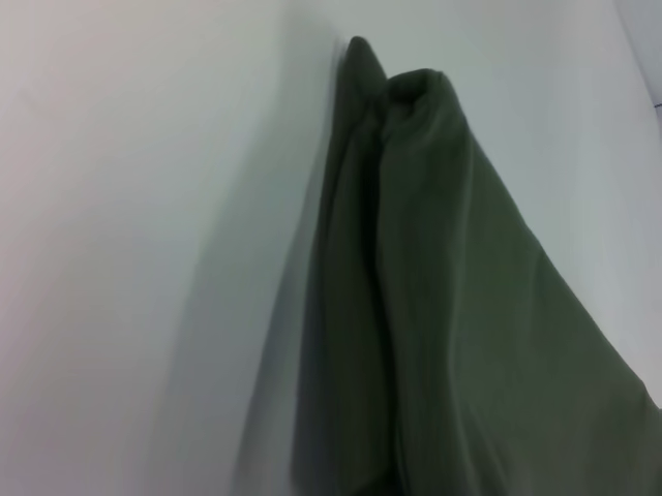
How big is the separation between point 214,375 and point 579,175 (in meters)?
0.464

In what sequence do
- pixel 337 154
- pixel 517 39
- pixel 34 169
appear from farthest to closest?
pixel 517 39
pixel 337 154
pixel 34 169

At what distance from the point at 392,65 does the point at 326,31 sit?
0.175 ft

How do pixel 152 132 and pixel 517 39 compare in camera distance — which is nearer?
pixel 152 132

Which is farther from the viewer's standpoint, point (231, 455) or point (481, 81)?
point (481, 81)

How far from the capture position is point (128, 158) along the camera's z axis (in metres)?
0.162

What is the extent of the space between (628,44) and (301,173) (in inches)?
38.60

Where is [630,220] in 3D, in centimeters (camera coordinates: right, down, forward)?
(33.3, -3.3, 69.3)

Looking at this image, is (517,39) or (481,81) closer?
(481,81)

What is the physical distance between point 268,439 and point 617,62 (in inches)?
34.15

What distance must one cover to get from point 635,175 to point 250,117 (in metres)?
0.716

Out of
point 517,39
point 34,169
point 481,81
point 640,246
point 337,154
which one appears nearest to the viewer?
point 34,169

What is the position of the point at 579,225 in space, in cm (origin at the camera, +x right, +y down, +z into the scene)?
(20.5, -2.0, 50.9)

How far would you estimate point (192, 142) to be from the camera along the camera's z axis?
7.18 inches

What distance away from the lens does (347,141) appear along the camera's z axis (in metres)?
0.250

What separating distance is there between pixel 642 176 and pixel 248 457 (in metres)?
0.809

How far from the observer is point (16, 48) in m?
0.144

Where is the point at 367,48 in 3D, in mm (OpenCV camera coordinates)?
(19, -89, 278)

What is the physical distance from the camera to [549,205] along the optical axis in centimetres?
45.2

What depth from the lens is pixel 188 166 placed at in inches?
7.03

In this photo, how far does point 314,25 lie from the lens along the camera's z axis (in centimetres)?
24.8

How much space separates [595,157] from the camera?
61.8cm

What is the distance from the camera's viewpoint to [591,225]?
21.21 inches
